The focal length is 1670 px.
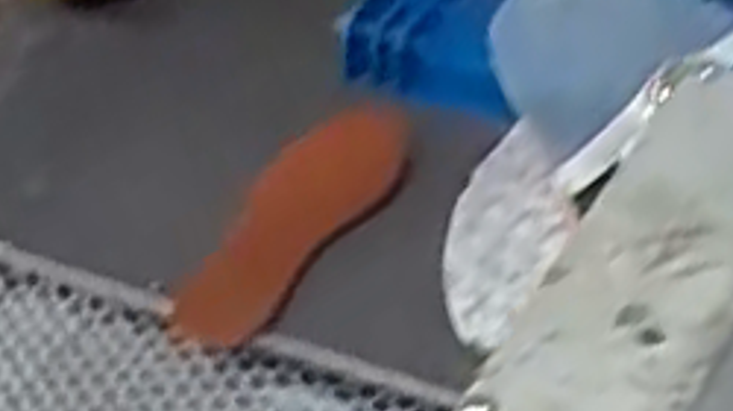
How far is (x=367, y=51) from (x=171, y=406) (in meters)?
0.331

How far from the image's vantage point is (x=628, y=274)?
502mm

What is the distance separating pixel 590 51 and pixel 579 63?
1.2cm

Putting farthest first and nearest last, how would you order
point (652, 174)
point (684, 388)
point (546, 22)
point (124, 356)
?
point (546, 22) > point (124, 356) > point (652, 174) > point (684, 388)

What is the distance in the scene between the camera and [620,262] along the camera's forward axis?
1.660 feet

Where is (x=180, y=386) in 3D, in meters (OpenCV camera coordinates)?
(-0.111, 0.109, 1.014)

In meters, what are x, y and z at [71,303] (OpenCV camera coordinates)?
(-0.185, 0.062, 1.073)

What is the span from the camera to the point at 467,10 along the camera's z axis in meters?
1.247

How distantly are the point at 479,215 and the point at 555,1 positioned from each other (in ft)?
0.602

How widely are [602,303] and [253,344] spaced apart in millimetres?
544

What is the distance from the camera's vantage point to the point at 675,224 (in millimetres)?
513

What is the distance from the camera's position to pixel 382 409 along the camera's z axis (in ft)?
3.291

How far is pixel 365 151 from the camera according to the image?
1.112 metres

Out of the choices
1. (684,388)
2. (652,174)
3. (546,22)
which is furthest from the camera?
(546,22)

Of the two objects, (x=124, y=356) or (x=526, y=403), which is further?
(x=124, y=356)

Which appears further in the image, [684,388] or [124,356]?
[124,356]

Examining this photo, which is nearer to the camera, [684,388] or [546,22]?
[684,388]

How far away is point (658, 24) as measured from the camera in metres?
1.198

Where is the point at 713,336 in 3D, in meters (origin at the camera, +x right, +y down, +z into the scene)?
(0.103, 0.039, 0.488)

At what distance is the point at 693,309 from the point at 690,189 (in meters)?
0.047

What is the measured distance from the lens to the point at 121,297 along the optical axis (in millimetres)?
1070

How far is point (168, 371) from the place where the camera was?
1.023 meters

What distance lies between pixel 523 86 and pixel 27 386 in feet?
1.262
